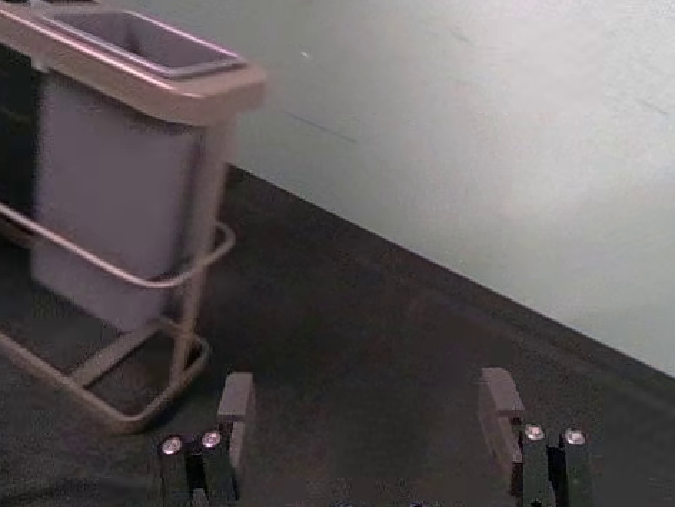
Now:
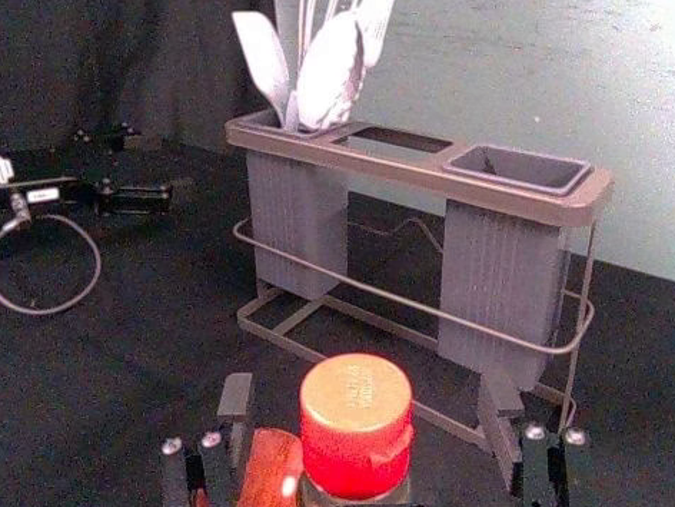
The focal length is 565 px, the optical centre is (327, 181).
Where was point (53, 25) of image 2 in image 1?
out of view
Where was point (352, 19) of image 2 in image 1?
out of view
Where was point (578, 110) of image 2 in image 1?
[344, 54]
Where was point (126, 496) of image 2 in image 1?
out of view
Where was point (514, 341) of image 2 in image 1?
[108, 269]
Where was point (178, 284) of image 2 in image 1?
out of view
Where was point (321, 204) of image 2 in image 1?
out of view
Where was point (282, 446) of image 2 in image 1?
out of view
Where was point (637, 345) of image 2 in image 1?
[311, 293]
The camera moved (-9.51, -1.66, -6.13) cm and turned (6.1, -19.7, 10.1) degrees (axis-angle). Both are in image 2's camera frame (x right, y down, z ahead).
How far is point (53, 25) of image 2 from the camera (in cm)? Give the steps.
Match in image 1: out of view, so can't triangulate
Estimated depth: about 81.1 cm
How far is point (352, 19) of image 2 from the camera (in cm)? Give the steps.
Match in image 1: out of view, so can't triangulate
Estimated depth: about 31.8 cm
